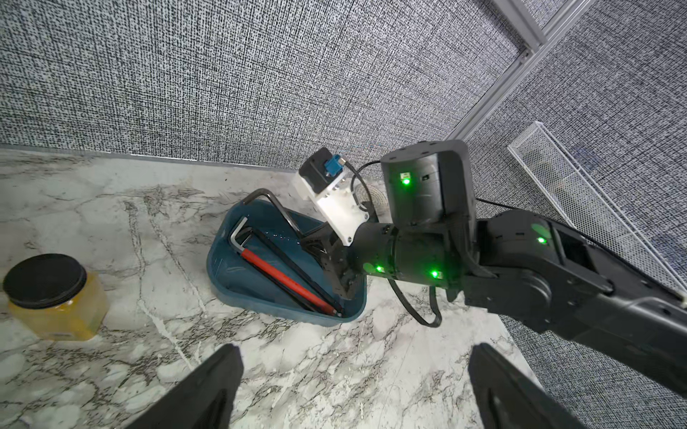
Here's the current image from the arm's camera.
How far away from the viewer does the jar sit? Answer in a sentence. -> From the lens, the jar is about 8.1 inches away.
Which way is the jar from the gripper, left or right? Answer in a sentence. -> Measured against the claw, the jar lies left.
